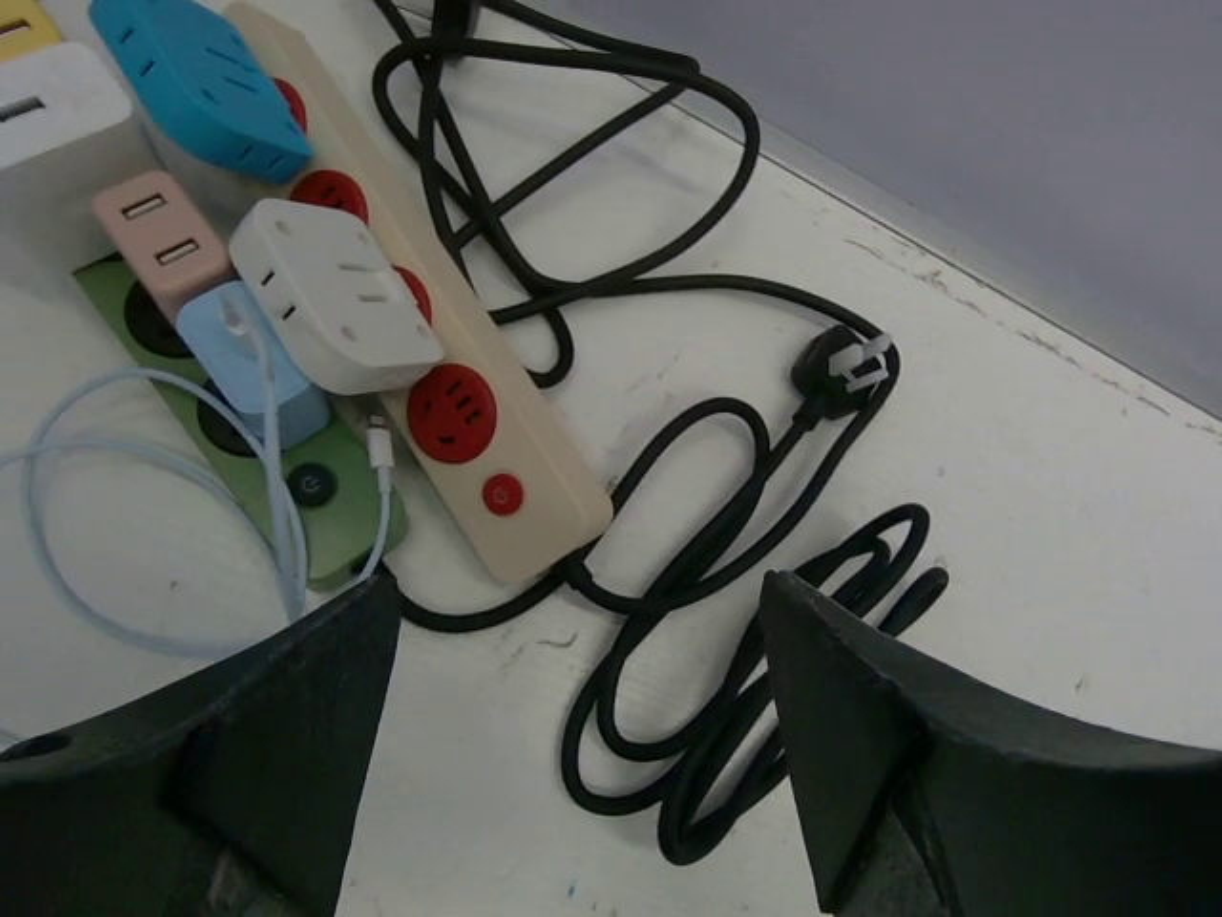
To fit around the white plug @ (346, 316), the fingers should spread 6.8cm.
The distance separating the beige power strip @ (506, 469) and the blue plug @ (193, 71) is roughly 16.0cm.
